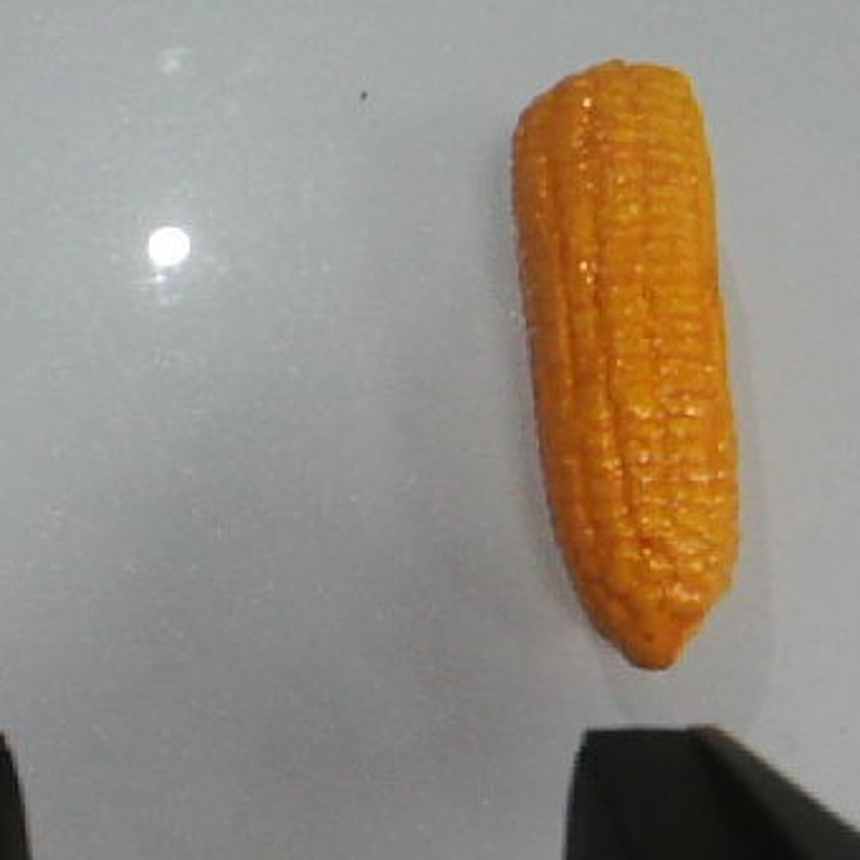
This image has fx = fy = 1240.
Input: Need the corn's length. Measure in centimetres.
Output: About 13.2 centimeters.
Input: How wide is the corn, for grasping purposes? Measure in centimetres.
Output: Roughly 3.8 centimeters.
